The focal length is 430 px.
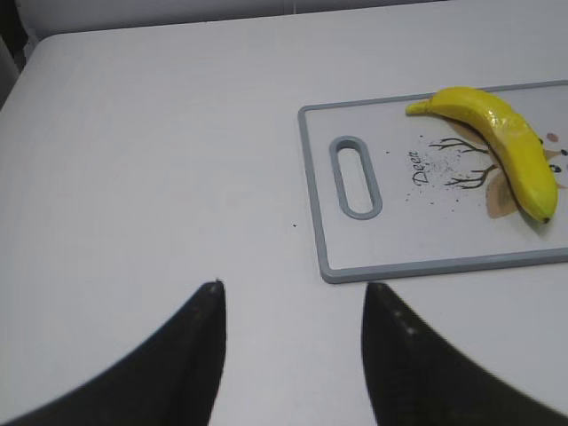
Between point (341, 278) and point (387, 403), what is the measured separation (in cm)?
27.0

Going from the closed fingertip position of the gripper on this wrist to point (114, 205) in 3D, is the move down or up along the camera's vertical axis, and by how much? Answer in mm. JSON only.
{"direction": "up", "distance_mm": 27}

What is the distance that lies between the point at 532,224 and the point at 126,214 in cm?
37.5

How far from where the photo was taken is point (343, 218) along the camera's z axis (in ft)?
1.32

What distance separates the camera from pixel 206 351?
0.10 metres

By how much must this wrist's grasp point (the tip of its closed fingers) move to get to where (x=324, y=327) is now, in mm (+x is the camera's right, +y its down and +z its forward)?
(28, 69, 225)

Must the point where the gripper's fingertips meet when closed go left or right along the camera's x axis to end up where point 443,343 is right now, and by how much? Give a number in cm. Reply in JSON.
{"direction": "right", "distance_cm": 2.9}

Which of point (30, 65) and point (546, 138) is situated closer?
point (546, 138)

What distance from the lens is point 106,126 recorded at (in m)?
0.51

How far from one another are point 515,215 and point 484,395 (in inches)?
14.62

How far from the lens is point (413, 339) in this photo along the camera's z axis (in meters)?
0.09

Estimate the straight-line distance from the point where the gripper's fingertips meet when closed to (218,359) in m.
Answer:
0.02

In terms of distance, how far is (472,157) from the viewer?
440 mm

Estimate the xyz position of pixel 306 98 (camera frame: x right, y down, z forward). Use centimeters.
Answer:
(2.4, -12.2, 52.1)

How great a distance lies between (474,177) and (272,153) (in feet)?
0.67

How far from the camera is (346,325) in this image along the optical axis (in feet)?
1.14

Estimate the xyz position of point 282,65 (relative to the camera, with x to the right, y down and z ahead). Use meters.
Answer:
(-0.005, -0.174, 0.564)

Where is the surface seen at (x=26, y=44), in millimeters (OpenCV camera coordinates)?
(-377, -225, 636)

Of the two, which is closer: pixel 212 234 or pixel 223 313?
pixel 223 313

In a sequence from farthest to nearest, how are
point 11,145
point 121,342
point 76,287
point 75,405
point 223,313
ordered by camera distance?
1. point 11,145
2. point 76,287
3. point 121,342
4. point 223,313
5. point 75,405

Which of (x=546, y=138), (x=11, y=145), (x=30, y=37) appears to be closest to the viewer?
(x=546, y=138)

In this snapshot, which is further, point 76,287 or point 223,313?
point 76,287

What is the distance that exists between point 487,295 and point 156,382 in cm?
34.3

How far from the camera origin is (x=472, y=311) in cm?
34.9

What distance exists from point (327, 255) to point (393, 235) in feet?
0.21

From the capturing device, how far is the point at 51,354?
343mm

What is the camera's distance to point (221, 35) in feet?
2.02
